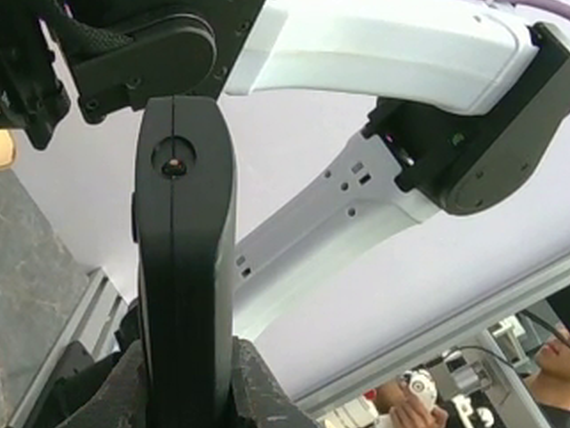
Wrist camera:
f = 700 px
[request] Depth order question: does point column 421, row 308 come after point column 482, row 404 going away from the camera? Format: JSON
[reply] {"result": false}
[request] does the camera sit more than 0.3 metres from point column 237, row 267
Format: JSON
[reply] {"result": true}
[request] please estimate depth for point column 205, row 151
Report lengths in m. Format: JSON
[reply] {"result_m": 0.093}
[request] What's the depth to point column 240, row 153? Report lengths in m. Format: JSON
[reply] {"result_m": 0.831}
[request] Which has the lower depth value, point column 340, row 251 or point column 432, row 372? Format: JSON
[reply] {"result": "point column 340, row 251"}
